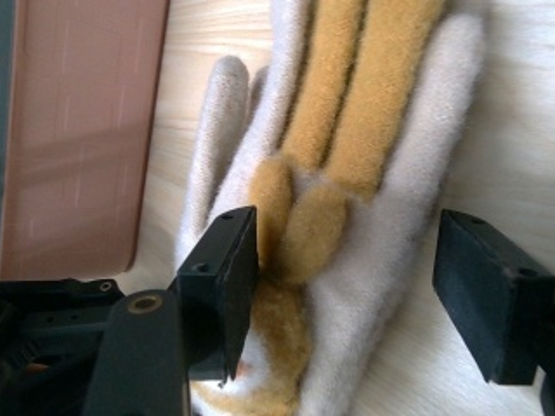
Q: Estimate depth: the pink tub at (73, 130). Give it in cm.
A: Measured from the camera, the pink tub at (73, 130) is 21.9cm away.
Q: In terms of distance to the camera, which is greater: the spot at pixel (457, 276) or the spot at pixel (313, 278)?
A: When the spot at pixel (457, 276) and the spot at pixel (313, 278) are compared by camera distance, the farther is the spot at pixel (313, 278).
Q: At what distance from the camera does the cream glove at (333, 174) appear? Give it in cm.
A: The distance between the lens and the cream glove at (333, 174) is 11.4cm.
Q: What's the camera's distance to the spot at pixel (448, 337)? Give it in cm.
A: Measured from the camera, the spot at pixel (448, 337) is 10.2cm away.
